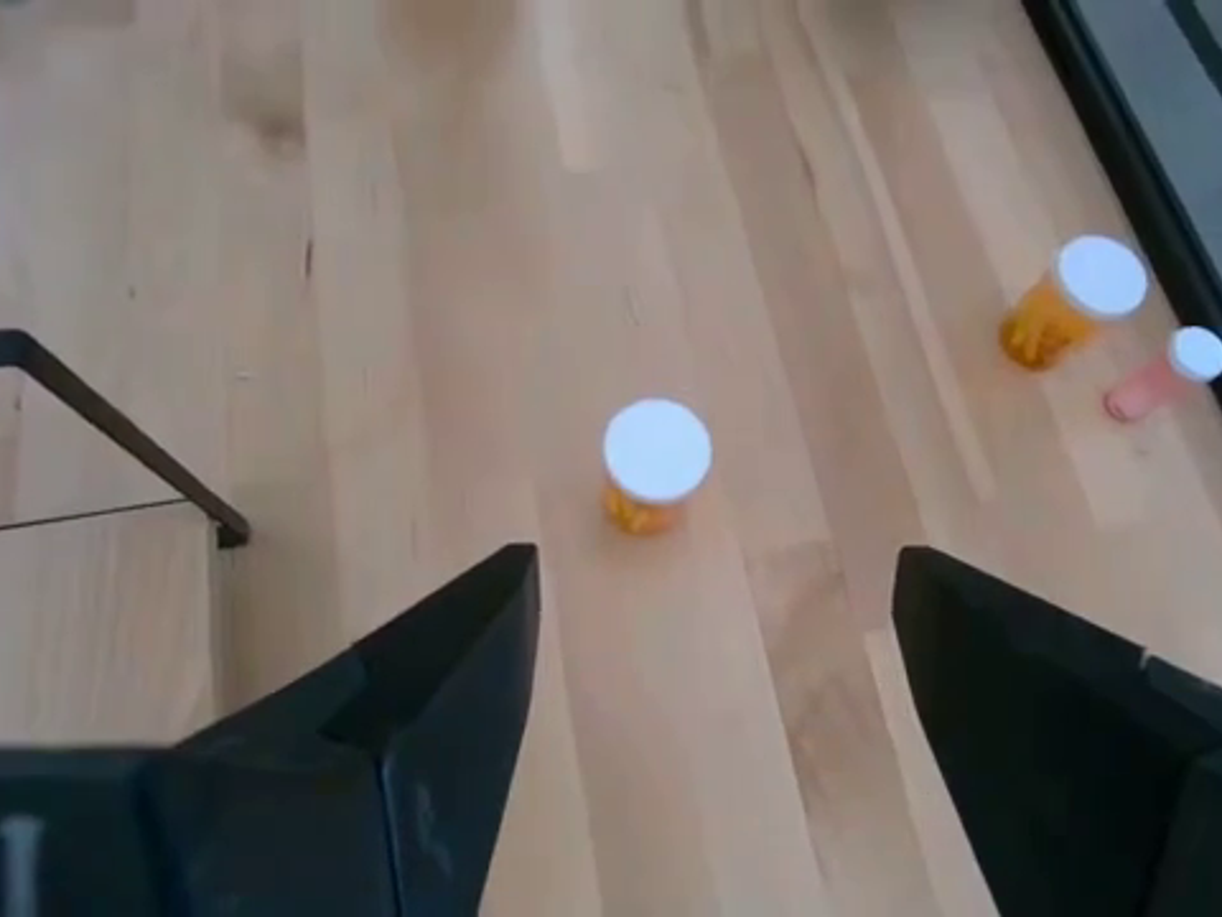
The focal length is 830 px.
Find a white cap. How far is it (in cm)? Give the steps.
Location: (655, 444)
Edge pixels: (604, 450), (711, 450)
Size in pixels = 711 − 604 = 107 px
Physical size ≈ 4.5 cm
Distance from the camera = focal length × physical size / size in pixels = 830 × 4.5 / 107 = 34.9 cm
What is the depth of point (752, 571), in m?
0.398
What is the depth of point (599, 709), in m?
0.367
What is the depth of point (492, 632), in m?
0.084
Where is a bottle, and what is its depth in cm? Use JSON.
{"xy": [1192, 365], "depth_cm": 39.4}
